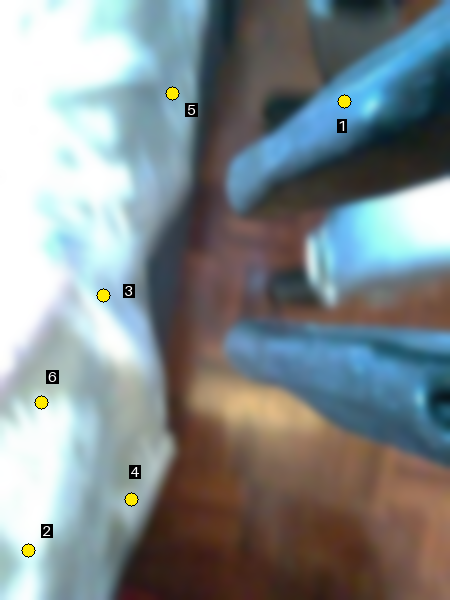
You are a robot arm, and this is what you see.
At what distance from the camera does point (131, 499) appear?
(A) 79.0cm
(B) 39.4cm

(B)

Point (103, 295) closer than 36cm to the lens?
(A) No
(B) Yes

(B)

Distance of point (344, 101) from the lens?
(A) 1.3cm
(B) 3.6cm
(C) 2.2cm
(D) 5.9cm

(D)

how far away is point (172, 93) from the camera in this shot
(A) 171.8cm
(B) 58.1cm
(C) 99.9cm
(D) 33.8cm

(D)

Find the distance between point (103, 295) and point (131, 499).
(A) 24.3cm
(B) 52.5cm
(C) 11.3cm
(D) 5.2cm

(A)

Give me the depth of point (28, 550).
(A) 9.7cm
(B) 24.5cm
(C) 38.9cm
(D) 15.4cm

(B)

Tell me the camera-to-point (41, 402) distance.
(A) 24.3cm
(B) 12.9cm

(A)

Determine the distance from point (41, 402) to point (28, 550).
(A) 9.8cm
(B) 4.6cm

(A)

